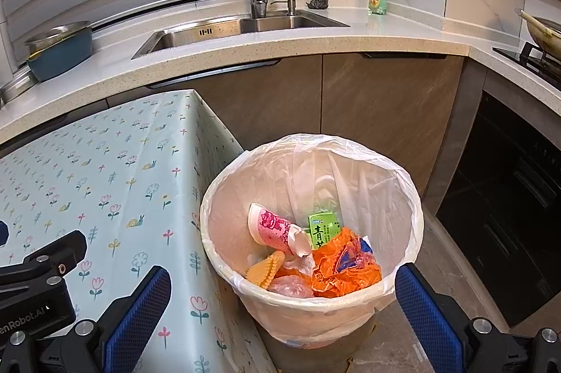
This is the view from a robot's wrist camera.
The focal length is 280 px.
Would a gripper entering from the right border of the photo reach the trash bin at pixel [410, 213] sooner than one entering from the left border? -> yes
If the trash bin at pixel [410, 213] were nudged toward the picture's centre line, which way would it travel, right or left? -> left
